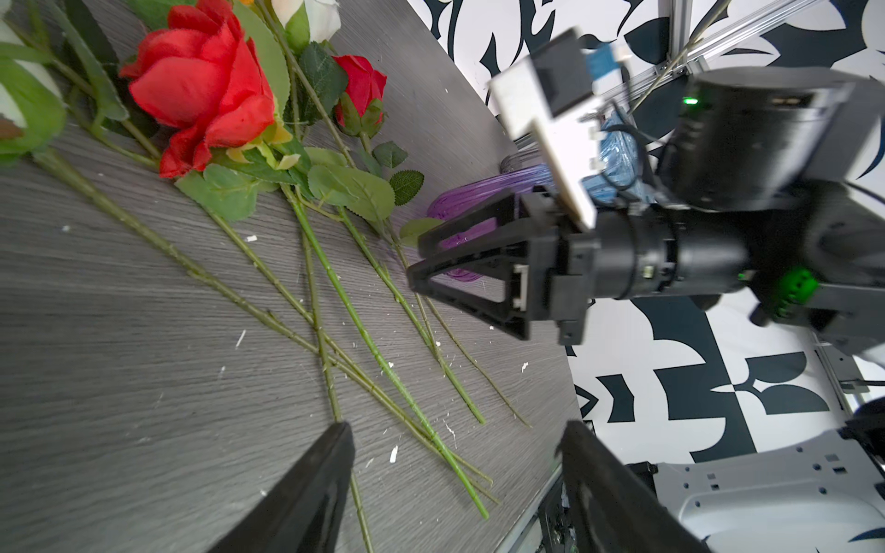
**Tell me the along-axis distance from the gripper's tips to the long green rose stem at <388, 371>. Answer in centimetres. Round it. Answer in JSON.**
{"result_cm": 11}

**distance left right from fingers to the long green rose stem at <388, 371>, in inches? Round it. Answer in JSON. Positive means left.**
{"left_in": 2}

